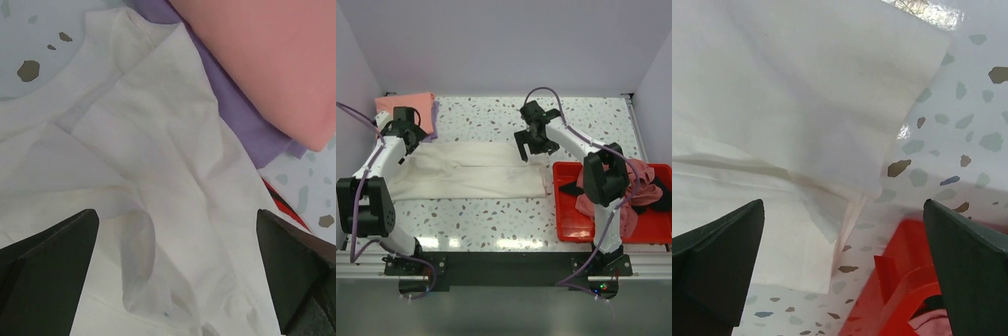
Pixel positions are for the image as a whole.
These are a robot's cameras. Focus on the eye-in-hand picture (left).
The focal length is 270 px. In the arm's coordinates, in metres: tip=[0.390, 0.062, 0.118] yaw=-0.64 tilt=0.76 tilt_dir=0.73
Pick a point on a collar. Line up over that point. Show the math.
Collar: at (137, 175)
Where the gripper would land: (159, 185)
Error right in the picture ~ -0.019 m
Error up in the picture ~ 0.009 m
Picture right, in the arm's axes = (cos(yaw), sin(yaw)) = (cos(-0.64), sin(-0.64)) = (0.802, -0.597)
Picture up, in the arm's axes = (-sin(yaw), cos(yaw)) = (0.597, 0.802)
Move = error right * picture right + error up * picture up = -0.019 * (0.802, -0.597) + 0.009 * (0.597, 0.802) = (-0.010, 0.019) m
Target = tip + move = (0.390, 0.062) + (-0.010, 0.019) = (0.380, 0.081) m
Distance to move = sqrt((-0.010)**2 + 0.019**2) = 0.021 m
Lined up already (within 0.02 m)? 0.021 >= 0.02, so no
